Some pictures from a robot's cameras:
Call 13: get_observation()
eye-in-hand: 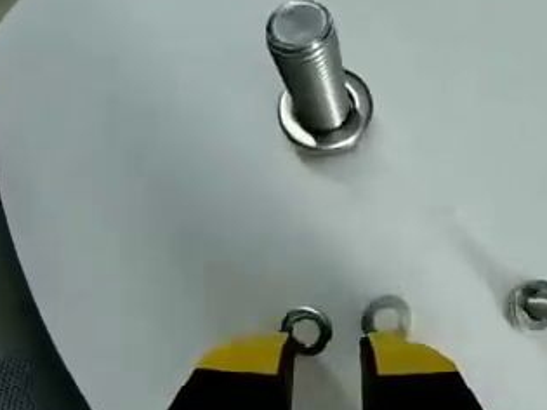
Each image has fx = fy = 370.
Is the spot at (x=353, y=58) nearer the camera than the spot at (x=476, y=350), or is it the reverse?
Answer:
The spot at (x=476, y=350).
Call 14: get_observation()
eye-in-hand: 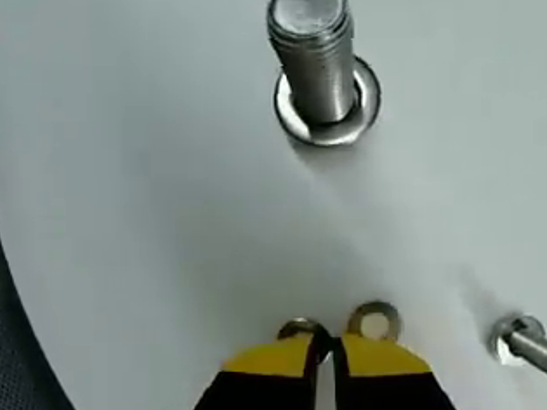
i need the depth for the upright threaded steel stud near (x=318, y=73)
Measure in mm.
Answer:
87 mm.
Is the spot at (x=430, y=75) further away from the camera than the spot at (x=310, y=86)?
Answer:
Yes.
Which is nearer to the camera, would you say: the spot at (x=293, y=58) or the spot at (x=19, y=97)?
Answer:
The spot at (x=293, y=58).
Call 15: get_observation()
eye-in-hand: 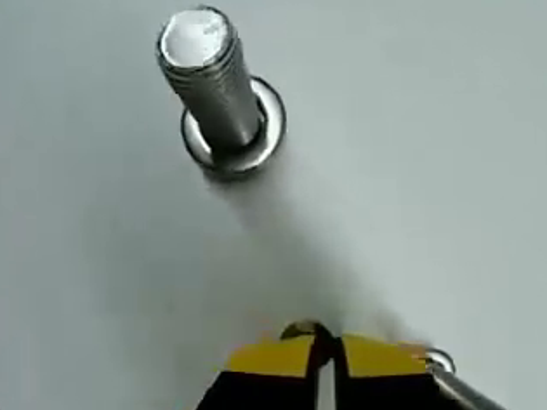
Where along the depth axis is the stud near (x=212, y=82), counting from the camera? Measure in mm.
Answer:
77 mm.
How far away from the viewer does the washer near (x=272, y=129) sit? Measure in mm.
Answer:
122 mm.
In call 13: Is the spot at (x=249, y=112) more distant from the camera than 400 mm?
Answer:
No.
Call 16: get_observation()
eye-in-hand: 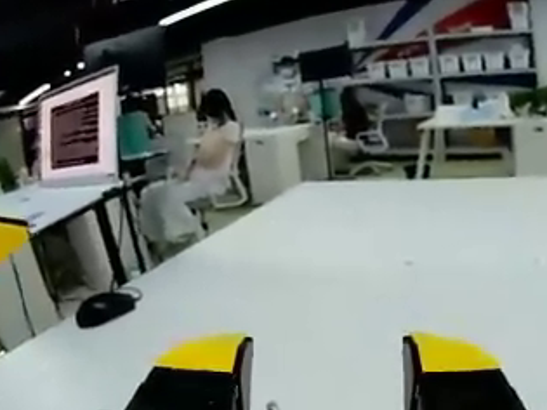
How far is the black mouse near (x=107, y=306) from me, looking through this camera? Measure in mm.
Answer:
555 mm.
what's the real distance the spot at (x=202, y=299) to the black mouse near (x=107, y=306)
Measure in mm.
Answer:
167 mm.
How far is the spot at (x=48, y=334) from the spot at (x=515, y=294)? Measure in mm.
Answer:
736 mm.
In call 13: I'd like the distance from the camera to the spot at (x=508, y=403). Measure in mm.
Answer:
108 mm.
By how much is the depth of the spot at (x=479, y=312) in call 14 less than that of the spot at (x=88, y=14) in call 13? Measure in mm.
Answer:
104 mm.
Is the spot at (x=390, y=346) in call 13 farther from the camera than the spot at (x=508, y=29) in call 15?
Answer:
No.
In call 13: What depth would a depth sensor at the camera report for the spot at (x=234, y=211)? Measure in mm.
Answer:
155 mm.
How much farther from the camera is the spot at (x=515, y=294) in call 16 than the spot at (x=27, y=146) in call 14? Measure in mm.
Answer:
259 mm.
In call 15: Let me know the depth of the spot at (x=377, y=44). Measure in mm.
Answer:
141 mm.
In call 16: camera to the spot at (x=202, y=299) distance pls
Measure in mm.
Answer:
594 mm.
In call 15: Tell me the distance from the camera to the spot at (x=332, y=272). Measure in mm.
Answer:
129 mm.
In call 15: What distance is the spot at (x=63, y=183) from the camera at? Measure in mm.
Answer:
141 mm.
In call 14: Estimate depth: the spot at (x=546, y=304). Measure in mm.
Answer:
109 mm.
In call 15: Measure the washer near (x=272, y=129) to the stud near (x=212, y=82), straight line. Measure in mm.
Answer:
46 mm.
